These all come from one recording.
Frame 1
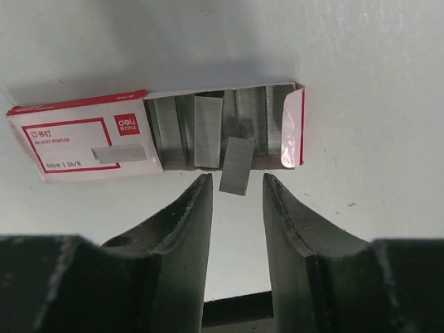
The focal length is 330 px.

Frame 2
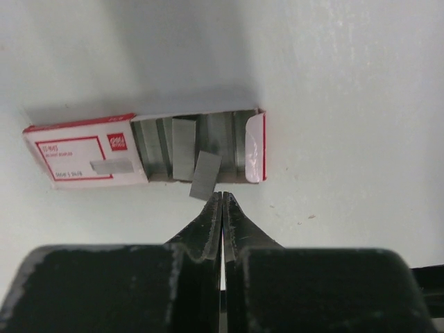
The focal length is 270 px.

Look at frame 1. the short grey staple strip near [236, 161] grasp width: 12 millimetres
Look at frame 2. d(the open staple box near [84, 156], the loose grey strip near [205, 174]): 71 millimetres
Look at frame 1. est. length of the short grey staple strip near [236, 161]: 25 millimetres
